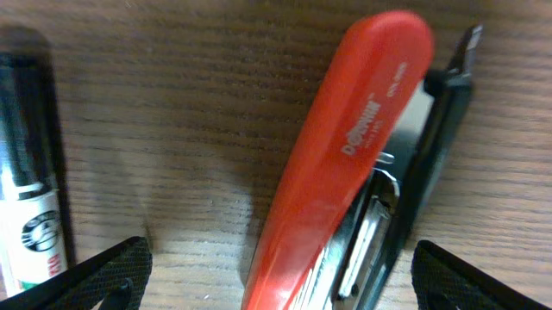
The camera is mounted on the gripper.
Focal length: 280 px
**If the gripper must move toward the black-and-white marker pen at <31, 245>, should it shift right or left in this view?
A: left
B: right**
A

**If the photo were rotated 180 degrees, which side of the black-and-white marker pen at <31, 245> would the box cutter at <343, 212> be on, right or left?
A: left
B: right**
A

